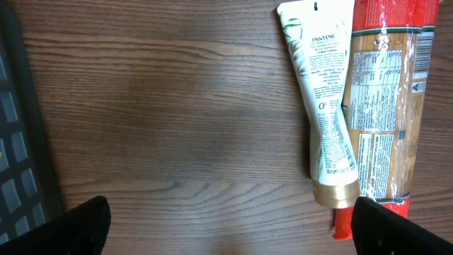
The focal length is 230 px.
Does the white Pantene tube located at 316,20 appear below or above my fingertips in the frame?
above

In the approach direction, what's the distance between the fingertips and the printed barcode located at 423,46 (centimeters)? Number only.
16.4

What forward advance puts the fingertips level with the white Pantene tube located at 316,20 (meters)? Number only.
0.173

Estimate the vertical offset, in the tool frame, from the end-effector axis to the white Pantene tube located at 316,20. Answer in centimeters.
6.8 up

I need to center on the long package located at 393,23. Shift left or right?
right

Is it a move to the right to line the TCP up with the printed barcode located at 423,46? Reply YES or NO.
YES

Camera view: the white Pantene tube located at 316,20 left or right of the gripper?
right

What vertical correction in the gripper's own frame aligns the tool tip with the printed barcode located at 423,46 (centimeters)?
4.6 up

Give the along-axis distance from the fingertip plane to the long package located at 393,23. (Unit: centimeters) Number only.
17.0

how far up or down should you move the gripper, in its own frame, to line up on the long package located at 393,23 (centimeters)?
6.6 up

